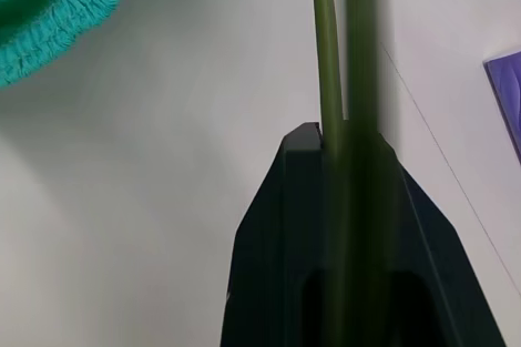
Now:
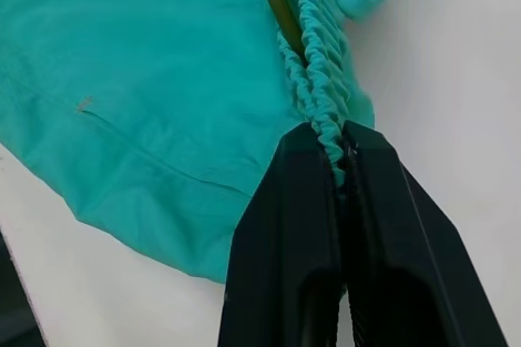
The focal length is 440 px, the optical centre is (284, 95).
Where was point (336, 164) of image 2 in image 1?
on the gripper
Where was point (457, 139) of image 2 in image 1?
[223, 178]
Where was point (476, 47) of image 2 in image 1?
[253, 68]
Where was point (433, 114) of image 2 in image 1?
[198, 150]
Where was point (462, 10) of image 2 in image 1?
[242, 23]
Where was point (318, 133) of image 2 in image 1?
on the gripper
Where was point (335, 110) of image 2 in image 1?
moved
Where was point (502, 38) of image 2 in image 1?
[282, 58]
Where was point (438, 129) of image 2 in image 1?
[202, 168]
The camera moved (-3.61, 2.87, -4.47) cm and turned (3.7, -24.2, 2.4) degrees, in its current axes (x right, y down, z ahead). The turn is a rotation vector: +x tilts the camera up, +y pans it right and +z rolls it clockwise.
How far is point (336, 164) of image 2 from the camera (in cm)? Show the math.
Match in image 1: it moves with the camera, so can't triangulate
Depth ≈ 8.0 cm
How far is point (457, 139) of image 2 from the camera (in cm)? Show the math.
Match in image 1: (223, 178)
Lens distortion: small
With the camera's turn undone = (223, 178) rotated by (-3.7, 24.2, -2.4) degrees = (418, 210)
Parallax in y = 210 − 139 = 71 px
Pixels from centre = 210 − 95 = 115 px
Depth = (focal length × move down − pixels from centre × move ahead) ÷ parallax = (440 × 2.87 − 115 × (-4.47)) ÷ 71 = (1262.8 − (-514.05)) ÷ 71 = 1776.85 ÷ 71 = 25.0 cm
